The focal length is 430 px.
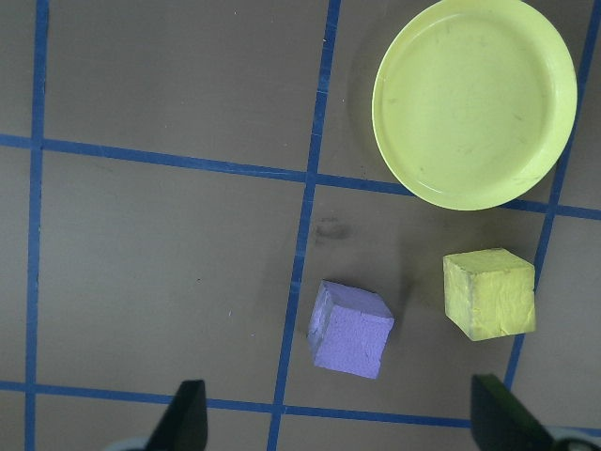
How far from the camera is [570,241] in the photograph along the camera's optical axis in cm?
42.9

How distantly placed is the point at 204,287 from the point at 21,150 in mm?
199

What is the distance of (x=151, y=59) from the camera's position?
37.1 cm

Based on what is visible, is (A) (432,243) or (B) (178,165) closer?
(B) (178,165)

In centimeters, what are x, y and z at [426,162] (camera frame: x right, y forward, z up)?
(11.3, 40.1, 5.8)

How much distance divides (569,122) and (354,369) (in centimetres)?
29.2

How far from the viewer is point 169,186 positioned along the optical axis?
1.288 feet

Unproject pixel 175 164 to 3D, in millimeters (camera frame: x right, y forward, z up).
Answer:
(-116, 389, 54)

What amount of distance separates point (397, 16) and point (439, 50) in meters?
0.05

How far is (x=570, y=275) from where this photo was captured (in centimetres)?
43.6

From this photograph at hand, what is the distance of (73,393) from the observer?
427 mm

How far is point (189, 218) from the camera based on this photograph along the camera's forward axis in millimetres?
399

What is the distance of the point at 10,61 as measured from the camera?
14.30 inches

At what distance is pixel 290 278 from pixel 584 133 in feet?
1.02

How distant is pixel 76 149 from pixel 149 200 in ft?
0.25

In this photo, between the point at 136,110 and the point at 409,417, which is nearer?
the point at 136,110

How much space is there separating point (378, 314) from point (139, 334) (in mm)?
230

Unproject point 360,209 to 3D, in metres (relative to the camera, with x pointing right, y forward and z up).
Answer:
(0.053, 0.408, 0.015)

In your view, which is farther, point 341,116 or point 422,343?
point 422,343

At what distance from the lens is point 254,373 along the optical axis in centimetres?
43.5

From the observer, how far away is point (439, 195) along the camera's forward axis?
1.310 ft
